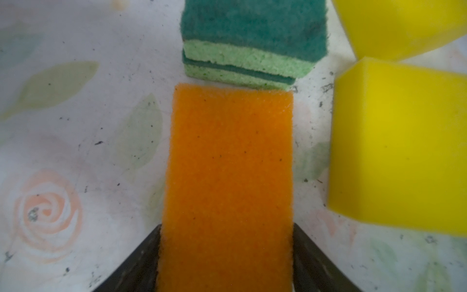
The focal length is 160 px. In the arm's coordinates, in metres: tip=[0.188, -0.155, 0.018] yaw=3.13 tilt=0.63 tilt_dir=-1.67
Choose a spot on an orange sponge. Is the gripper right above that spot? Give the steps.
Orange sponge: pixel (226, 233)
Where the gripper would land: (226, 235)
Gap right in the picture: about 0.000 m
Gap up in the picture: about 0.005 m
Picture right, in the arm's axes = (cos(yaw), sin(yaw)) = (cos(3.13), sin(3.13)) = (-1.000, 0.012)
Picture up, in the arm's axes = (-sin(yaw), cos(yaw)) = (-0.012, -1.000)
Move = gap right * picture right + gap up * picture up = 0.000 * (-1.000, 0.012) + 0.005 * (-0.012, -1.000) = (0.000, -0.005) m
Goal = tip + move = (0.188, -0.155) + (0.000, -0.005) = (0.188, -0.160) m
Distance to move = sqrt(0.000^2 + (-0.005)^2) = 0.005 m
Lined up (within 0.02 m)? 0.005 < 0.02, so yes
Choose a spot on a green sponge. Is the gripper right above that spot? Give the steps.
Green sponge: pixel (265, 35)
Where the gripper would land: (226, 235)
Gap right in the picture: about 0.017 m
Gap up in the picture: about 0.092 m
Picture right, in the arm's axes = (cos(yaw), sin(yaw)) = (cos(3.13), sin(3.13)) = (-1.000, 0.012)
Picture up, in the arm's axes = (-sin(yaw), cos(yaw)) = (-0.012, -1.000)
Move = gap right * picture right + gap up * picture up = 0.017 * (-1.000, 0.012) + 0.092 * (-0.012, -1.000) = (-0.018, -0.092) m
Goal = tip + move = (0.188, -0.155) + (-0.018, -0.092) = (0.170, -0.247) m
Distance to move = sqrt((-0.018)^2 + (-0.092)^2) = 0.094 m
Lined up (within 0.02 m)? 0.094 >= 0.02, so no
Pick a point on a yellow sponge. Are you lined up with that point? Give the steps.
Yellow sponge: pixel (398, 168)
Where the gripper would land: (226, 235)
Gap right in the picture: about 0.090 m
Gap up in the picture: about 0.034 m
Picture right, in the arm's axes = (cos(yaw), sin(yaw)) = (cos(3.13), sin(3.13)) = (-1.000, 0.012)
Picture up, in the arm's axes = (-sin(yaw), cos(yaw)) = (-0.012, -1.000)
Move = gap right * picture right + gap up * picture up = 0.090 * (-1.000, 0.012) + 0.034 * (-0.012, -1.000) = (-0.090, -0.033) m
Goal = tip + move = (0.188, -0.155) + (-0.090, -0.033) = (0.098, -0.188) m
Distance to move = sqrt((-0.090)^2 + (-0.033)^2) = 0.096 m
Lined up (within 0.02 m)? 0.096 >= 0.02, so no
